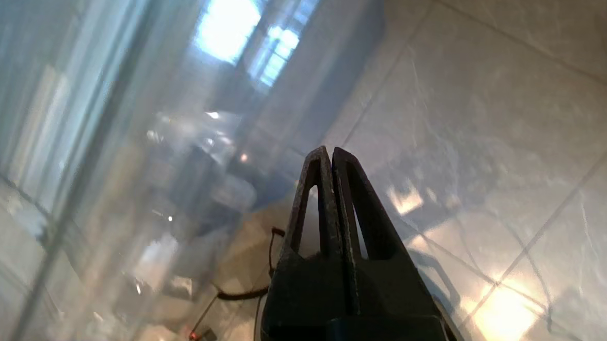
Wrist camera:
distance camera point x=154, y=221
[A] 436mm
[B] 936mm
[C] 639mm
A
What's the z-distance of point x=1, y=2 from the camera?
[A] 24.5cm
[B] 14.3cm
A
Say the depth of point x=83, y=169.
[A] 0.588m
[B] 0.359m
B
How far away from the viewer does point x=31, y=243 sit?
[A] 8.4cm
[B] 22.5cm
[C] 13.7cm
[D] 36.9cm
D
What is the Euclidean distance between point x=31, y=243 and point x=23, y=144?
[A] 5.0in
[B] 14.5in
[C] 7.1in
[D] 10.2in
A
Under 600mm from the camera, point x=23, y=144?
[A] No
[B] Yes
B
